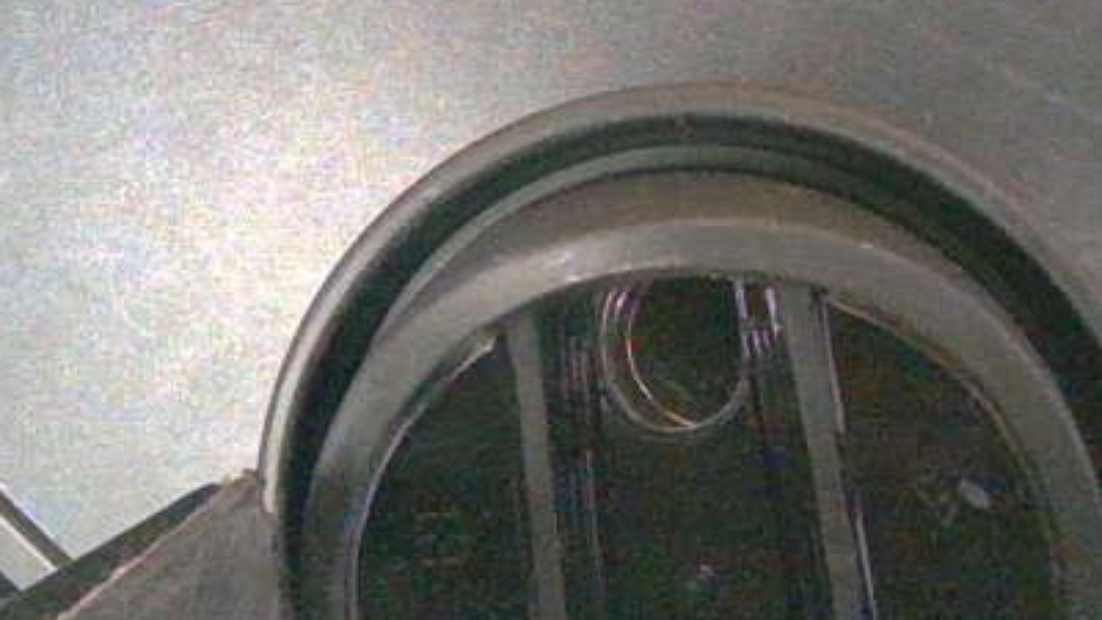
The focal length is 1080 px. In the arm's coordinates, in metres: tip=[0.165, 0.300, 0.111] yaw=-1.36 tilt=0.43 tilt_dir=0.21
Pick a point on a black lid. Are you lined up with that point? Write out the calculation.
Black lid: pixel (712, 464)
Where the gripper would land: (717, 538)
Error right in the picture ≈ 0.000 m
Error up in the picture ≈ 0.007 m
Picture right, in the arm's axes = (cos(yaw), sin(yaw)) = (cos(-1.36), sin(-1.36)) = (0.209, -0.978)
Picture up, in the arm's axes = (-sin(yaw), cos(yaw)) = (0.978, 0.209)
Move = error right × picture right + error up × picture up = 0.000 × (0.209, -0.978) + 0.007 × (0.978, 0.209) = (0.007, 0.001) m
Target = tip + move = (0.165, 0.300) + (0.007, 0.001) = (0.172, 0.301) m
Distance to move = √(0.007² + 0.001²) = 0.007 m
Lined up (within 0.02 m)? 0.007 < 0.02, so yes
